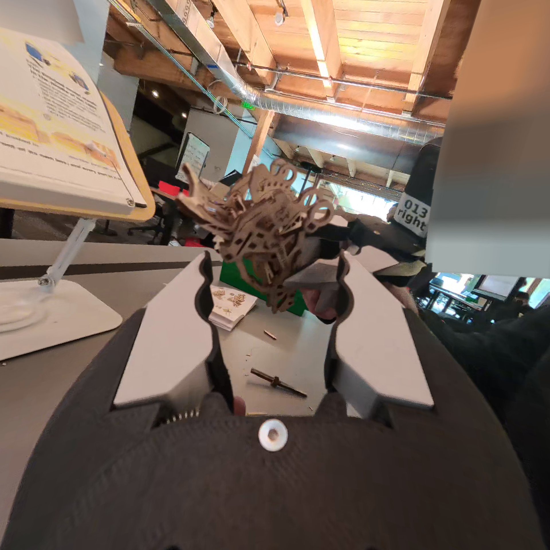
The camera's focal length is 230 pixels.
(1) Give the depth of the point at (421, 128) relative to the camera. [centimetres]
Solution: Looks like 326.2 cm.
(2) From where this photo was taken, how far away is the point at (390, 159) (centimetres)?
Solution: Estimated at 396.1 cm.
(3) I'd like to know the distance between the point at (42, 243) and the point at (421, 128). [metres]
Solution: It comes to 4.272 m.
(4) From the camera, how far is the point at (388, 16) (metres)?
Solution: The camera is 2.644 m from the point at (388, 16).
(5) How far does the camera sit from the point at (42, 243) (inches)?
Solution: I'd estimate 19.7 in.
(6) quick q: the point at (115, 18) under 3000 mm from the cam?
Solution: no
